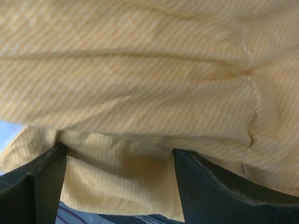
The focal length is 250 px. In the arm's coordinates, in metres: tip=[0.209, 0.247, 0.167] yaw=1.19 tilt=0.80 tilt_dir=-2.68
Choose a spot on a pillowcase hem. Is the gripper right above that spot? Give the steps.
Pillowcase hem: at (121, 175)
Where the gripper would land: (119, 148)
Error right in the image ≈ 0.011 m
Error up in the image ≈ -0.009 m
Image right, in the arm's axes = (cos(yaw), sin(yaw)) = (cos(1.19), sin(1.19)) = (0.372, 0.928)
Image up, in the arm's axes = (-sin(yaw), cos(yaw)) = (-0.928, 0.372)
Move = error right × image right + error up × image up = 0.011 × (0.372, 0.928) + (-0.009) × (-0.928, 0.372) = (0.012, 0.007) m
Target = tip + move = (0.209, 0.247) + (0.012, 0.007) = (0.221, 0.254) m
Length of the move = √(0.012² + 0.007²) = 0.014 m
Lined up (within 0.02 m)? 0.014 < 0.02, so yes
